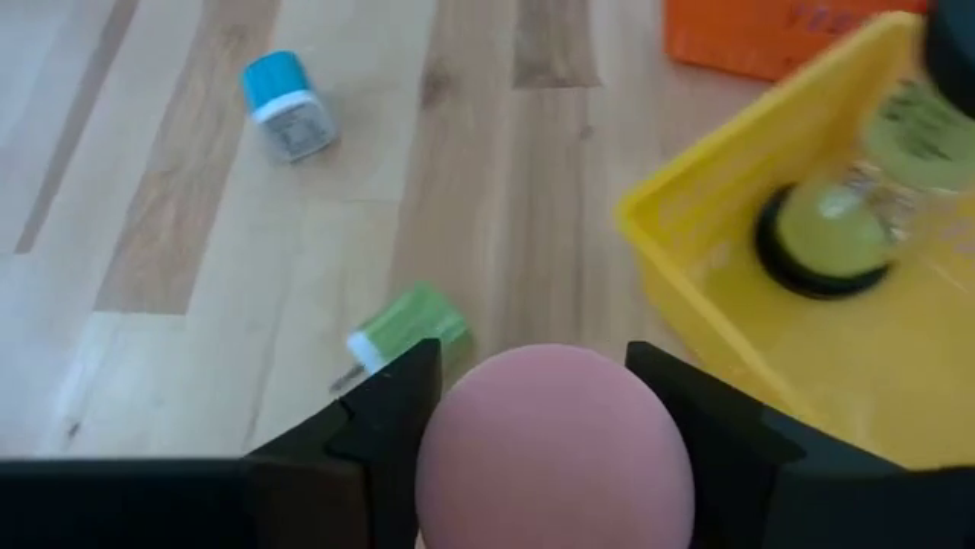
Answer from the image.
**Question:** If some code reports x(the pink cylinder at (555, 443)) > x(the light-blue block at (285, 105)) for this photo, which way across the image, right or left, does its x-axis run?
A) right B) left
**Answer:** A) right

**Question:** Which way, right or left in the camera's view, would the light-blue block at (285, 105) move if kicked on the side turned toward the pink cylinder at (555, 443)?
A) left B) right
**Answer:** A) left

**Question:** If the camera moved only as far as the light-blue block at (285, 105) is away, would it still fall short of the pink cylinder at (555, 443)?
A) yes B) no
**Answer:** B) no

